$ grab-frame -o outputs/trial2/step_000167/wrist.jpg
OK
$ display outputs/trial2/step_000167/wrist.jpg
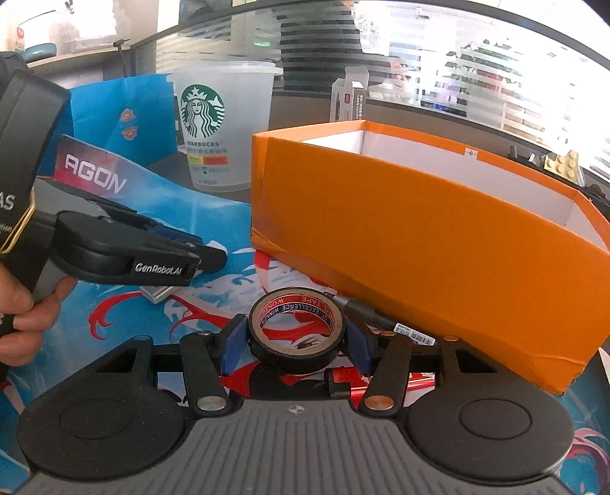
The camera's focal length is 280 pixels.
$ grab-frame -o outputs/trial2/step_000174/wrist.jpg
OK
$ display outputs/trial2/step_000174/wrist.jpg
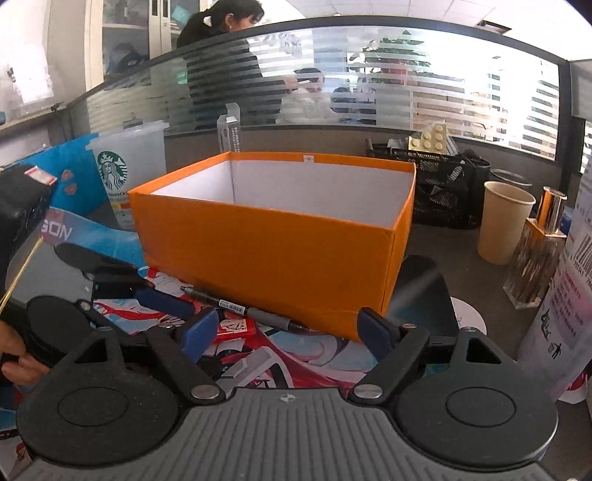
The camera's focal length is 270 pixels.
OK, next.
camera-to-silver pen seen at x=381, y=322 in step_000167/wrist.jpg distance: 177 millimeters.
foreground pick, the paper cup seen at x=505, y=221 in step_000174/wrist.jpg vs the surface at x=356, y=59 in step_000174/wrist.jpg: The paper cup seen at x=505, y=221 in step_000174/wrist.jpg.
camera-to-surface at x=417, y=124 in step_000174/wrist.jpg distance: 420 millimeters.
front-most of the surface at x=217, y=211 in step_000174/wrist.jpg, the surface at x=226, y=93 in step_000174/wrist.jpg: The surface at x=217, y=211 in step_000174/wrist.jpg.
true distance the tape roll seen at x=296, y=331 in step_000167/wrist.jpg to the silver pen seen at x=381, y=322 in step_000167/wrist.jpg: 56 millimeters.
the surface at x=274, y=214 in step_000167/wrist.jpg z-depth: 219 millimeters.
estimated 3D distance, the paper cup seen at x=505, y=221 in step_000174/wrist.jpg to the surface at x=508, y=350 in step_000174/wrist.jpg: 160 millimeters.
